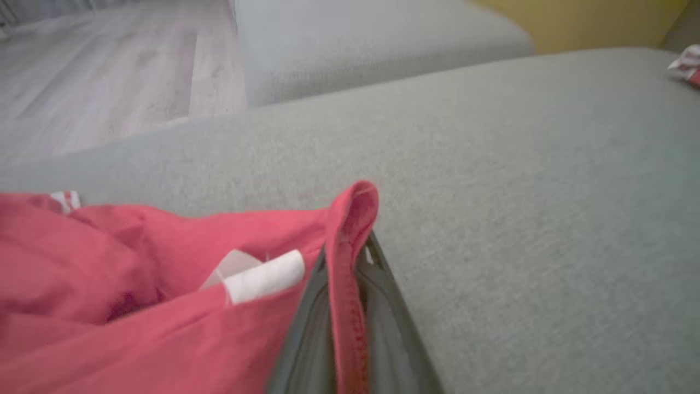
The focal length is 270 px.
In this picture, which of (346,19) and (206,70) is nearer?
(346,19)

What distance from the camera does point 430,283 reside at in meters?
0.121

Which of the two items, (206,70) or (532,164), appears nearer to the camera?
(532,164)

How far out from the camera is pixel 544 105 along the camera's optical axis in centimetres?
22.4

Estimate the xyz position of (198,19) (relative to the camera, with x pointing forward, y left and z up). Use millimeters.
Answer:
(1806, 1061, 1326)

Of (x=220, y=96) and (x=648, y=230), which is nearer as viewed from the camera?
(x=648, y=230)

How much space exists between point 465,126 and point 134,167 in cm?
25.2

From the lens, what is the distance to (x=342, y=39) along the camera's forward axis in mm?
432

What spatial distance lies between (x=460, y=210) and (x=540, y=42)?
650 millimetres

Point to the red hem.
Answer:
(350,219)

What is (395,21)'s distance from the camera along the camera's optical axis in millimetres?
471

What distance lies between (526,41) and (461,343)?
0.632 metres

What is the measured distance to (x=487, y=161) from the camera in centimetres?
17.4

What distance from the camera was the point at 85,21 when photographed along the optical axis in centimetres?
198.9

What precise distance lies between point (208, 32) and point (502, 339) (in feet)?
6.845

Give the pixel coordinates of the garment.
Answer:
[137,285]

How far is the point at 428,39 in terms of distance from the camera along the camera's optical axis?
1.469ft

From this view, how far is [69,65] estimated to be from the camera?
1.350 m

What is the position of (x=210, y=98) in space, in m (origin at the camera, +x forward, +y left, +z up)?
(1.035, 0.549, 0.436)
